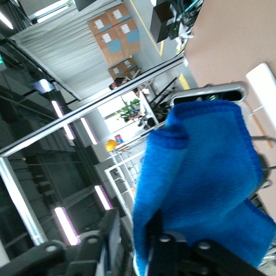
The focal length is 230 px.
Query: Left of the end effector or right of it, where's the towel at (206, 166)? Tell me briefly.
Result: Relative to the end effector, the towel at (206, 166) falls on the right.
